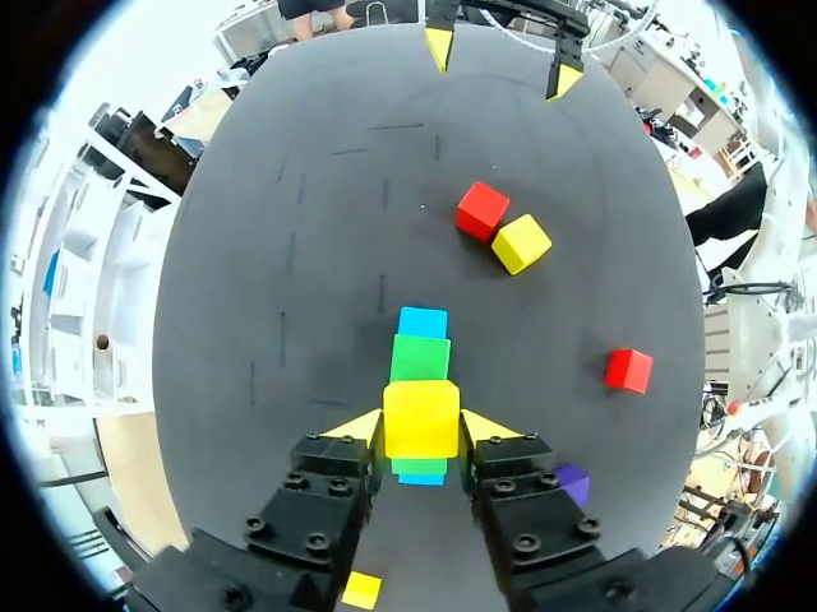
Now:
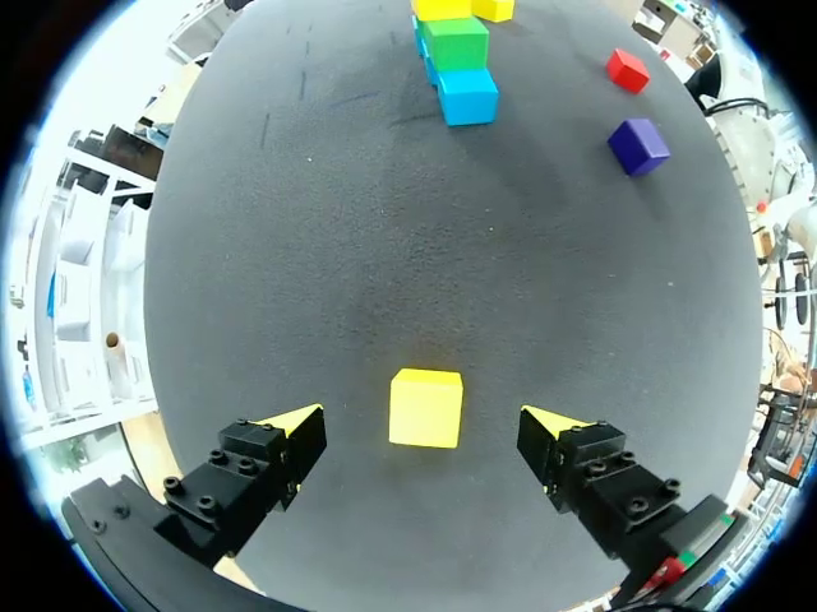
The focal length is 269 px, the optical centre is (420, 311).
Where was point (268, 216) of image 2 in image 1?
[268, 474]
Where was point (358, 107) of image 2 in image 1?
[333, 416]
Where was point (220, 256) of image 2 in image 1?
[232, 474]
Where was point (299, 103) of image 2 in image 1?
[281, 372]
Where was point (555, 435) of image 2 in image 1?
on the gripper
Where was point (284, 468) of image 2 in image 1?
on the gripper
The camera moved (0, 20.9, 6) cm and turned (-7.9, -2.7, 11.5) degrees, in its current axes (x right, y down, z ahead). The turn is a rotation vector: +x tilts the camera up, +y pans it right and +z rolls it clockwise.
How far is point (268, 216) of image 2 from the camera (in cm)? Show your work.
Same point in image 1: (268, 474)
Lens distortion: too large to triangulate
Depth ≈ 14.9 cm
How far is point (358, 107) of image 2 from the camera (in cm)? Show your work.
Same point in image 1: (333, 416)
Lens distortion: too large to triangulate
Depth ≈ 14.4 cm
